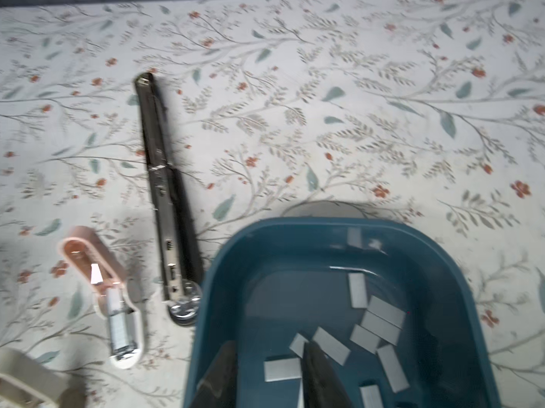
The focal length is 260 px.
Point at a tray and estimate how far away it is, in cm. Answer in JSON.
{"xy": [274, 290], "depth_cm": 22.4}
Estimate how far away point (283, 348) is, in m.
0.206
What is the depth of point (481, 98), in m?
0.293
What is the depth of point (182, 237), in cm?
23.1
